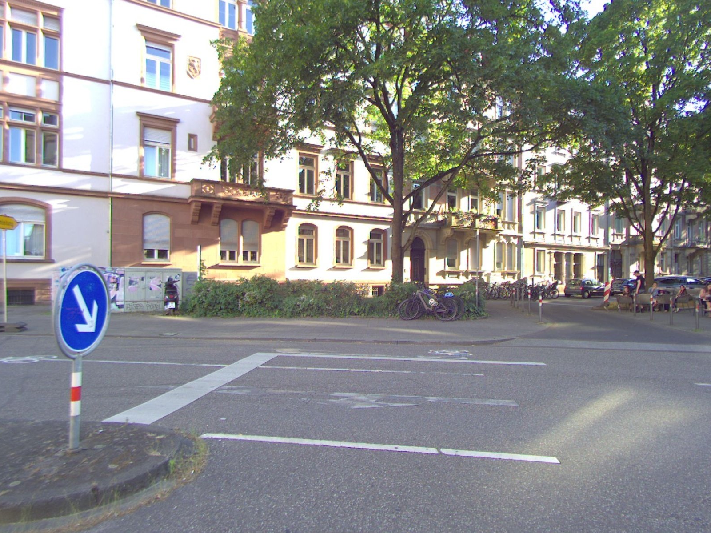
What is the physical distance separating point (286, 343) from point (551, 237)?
32.6m

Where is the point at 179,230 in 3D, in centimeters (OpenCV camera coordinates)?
(-856, -167, 2106)

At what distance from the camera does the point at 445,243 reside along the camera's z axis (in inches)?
1203

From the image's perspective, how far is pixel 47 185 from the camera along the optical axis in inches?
719

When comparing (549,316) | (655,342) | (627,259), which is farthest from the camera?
(627,259)

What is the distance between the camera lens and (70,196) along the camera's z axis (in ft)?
61.7

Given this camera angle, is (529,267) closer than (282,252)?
No

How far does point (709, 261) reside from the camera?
52977mm

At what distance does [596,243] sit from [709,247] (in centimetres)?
2343

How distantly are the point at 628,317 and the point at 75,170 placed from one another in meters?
23.1

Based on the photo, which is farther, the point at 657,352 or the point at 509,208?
the point at 509,208

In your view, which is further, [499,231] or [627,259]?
[627,259]

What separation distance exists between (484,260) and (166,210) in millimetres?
21951

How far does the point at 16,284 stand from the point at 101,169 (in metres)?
5.80

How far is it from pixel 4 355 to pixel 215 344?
3.61m

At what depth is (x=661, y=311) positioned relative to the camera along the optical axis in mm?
18222

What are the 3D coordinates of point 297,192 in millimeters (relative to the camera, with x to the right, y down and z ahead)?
(-3228, -3984, 24461)

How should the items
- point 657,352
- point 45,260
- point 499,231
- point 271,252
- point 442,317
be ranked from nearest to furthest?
point 657,352 → point 442,317 → point 45,260 → point 271,252 → point 499,231

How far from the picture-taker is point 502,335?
11061 mm

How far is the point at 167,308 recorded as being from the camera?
47.9ft

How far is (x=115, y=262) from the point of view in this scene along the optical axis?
64.2ft

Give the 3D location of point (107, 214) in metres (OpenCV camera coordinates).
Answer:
(-11.16, -2.24, 19.44)

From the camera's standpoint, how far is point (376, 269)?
1078 inches
